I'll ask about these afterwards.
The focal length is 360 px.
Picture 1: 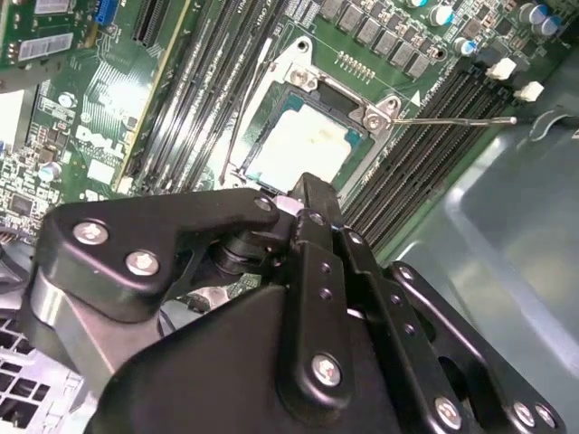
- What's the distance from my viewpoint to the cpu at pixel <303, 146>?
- 7.7 inches
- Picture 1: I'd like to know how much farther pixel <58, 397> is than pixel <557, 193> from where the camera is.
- 2.7 inches
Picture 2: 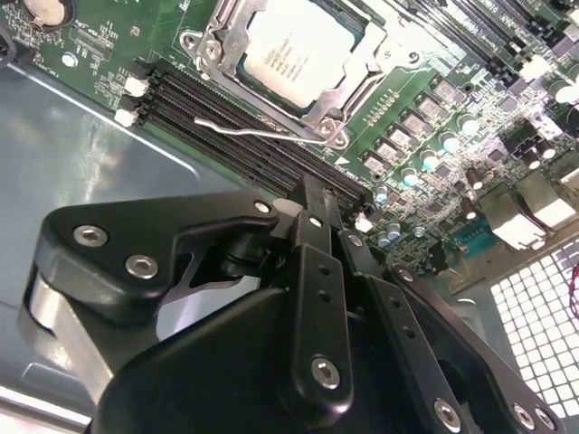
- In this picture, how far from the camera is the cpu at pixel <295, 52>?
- 6.6 inches
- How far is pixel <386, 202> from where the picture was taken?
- 9.0 inches
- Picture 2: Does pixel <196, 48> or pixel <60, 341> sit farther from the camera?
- Pixel <196, 48>
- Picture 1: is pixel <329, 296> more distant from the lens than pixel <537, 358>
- No
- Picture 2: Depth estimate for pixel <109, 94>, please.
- 8.1 inches
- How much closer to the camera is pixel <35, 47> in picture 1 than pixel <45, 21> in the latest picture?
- 2.0 inches
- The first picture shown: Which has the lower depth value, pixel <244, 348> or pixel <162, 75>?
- Pixel <244, 348>
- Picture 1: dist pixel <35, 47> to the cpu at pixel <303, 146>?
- 4.8 inches
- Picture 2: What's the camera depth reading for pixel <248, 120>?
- 7.9 inches
